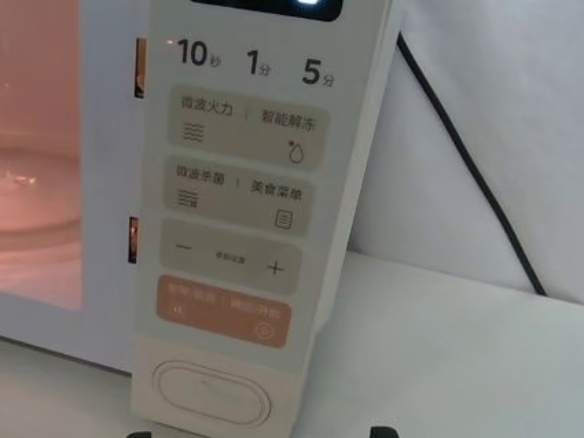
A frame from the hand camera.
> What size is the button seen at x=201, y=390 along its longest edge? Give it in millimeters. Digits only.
56
